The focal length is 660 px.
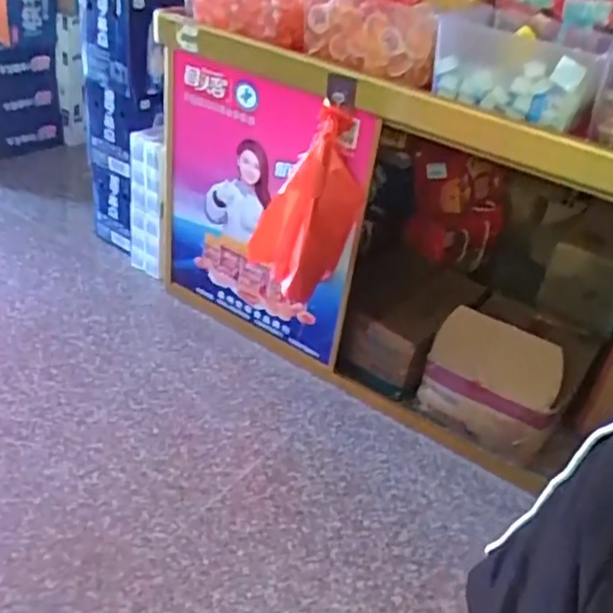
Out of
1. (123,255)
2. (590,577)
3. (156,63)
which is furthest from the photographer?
(123,255)

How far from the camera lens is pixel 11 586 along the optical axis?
3.549 feet

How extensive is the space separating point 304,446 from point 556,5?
3.770 ft

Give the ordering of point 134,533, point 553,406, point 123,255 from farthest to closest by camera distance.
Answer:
point 123,255
point 553,406
point 134,533

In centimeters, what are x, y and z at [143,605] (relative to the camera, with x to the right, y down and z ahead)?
(-26.8, 49.2, 107.8)

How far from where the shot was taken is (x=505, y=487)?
1.46m

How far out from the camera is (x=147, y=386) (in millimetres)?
1555

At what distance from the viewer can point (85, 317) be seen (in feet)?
5.82

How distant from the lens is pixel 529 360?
1509 millimetres

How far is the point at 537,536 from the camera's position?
0.924ft

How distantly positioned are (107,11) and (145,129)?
32.5cm

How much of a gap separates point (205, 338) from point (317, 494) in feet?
1.94

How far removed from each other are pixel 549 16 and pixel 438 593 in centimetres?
130.5

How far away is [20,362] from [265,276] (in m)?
0.62

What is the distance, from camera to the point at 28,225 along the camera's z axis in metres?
2.17

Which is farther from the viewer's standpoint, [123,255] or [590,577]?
[123,255]

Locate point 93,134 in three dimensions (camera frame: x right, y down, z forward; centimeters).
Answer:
(-63.4, -51.2, 195.4)

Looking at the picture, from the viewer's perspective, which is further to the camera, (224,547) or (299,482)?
(299,482)

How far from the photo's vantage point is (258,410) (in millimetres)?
1538

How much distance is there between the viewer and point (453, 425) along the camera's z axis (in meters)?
1.59

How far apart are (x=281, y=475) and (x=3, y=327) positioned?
82.3 centimetres

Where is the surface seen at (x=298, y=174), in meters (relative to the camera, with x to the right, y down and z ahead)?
(-0.016, -0.272, 1.354)
